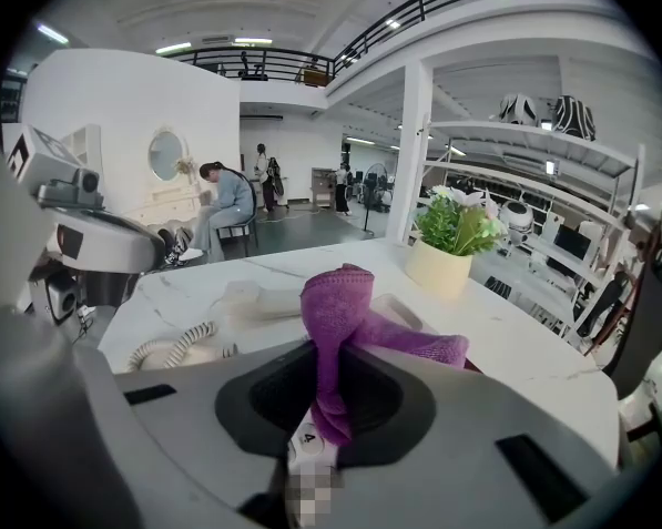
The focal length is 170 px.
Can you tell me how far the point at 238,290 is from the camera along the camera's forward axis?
199 millimetres

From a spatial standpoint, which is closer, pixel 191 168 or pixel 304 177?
pixel 191 168

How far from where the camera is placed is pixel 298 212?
162.22 inches

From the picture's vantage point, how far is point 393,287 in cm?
29.1

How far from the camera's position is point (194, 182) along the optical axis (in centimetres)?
153.2

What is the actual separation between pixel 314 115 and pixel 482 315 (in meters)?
5.010

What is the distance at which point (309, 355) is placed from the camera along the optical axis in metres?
0.091

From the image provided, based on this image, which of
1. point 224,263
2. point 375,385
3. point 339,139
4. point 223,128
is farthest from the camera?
point 339,139

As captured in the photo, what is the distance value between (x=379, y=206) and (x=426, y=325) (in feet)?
15.793

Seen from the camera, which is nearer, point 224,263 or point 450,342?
point 450,342

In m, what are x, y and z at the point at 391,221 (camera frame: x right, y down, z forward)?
(0.796, -0.562, 2.059)

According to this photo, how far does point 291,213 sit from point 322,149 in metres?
2.063

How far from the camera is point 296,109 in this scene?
2.880 meters

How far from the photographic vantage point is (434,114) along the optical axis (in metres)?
2.165

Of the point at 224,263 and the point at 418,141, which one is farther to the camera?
the point at 418,141

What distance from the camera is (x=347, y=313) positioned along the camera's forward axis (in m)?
0.108

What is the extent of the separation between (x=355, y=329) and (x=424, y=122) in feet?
7.372

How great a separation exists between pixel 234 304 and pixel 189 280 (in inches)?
7.28

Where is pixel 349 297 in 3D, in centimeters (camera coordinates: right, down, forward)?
(1.3, 2.3, 11.2)

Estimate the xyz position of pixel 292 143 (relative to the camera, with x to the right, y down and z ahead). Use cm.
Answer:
(-101.7, -312.8, 368.1)

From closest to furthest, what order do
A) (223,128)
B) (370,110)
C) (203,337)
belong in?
(203,337) → (223,128) → (370,110)

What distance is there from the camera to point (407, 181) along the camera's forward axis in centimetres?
167.6

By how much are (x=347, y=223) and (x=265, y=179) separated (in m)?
2.236
